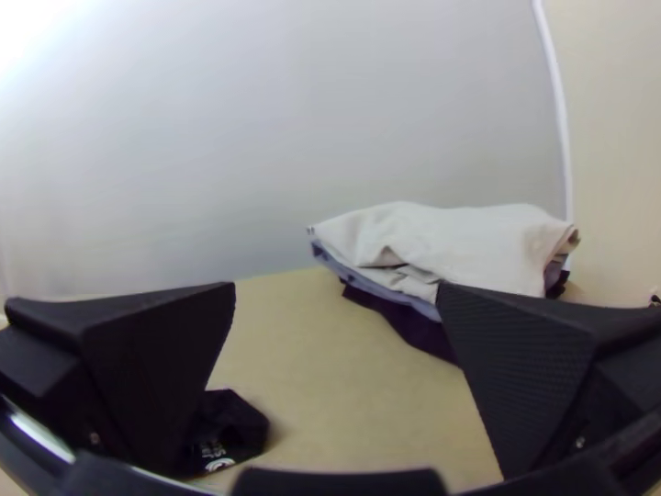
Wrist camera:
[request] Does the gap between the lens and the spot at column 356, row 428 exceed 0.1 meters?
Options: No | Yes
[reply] Yes
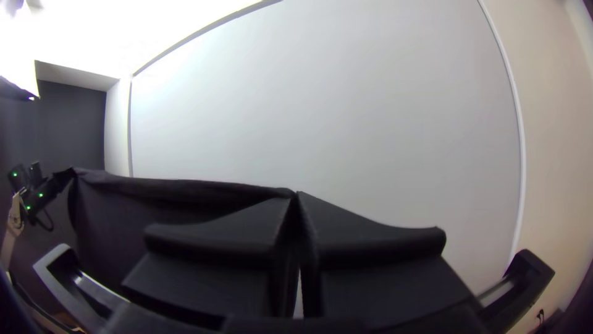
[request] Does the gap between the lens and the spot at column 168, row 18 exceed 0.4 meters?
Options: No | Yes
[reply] Yes
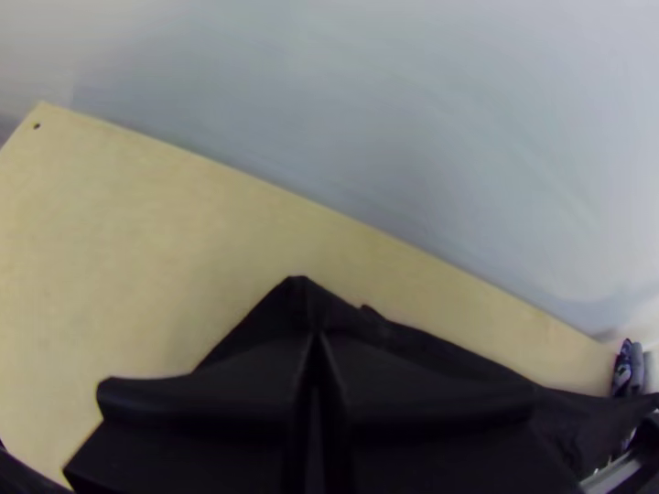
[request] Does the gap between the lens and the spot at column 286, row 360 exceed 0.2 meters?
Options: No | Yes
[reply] No
